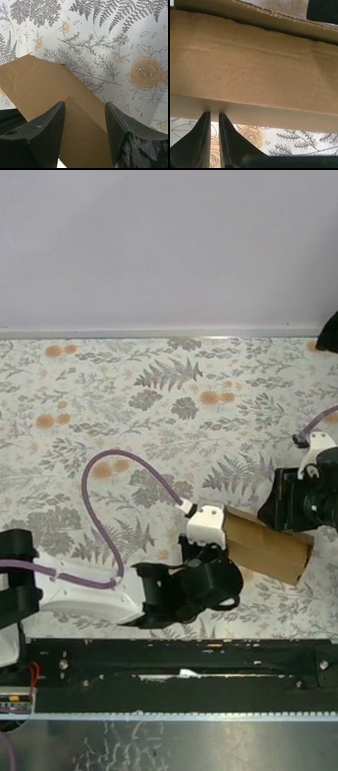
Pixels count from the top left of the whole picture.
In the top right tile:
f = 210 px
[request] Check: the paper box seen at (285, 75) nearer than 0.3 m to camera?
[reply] Yep
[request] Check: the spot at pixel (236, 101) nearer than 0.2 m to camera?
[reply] Yep
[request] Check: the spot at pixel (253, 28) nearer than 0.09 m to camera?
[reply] Nope
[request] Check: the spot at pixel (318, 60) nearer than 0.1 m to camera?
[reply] Nope
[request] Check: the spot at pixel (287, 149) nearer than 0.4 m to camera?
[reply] Yep
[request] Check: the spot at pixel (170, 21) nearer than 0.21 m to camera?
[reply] Yep
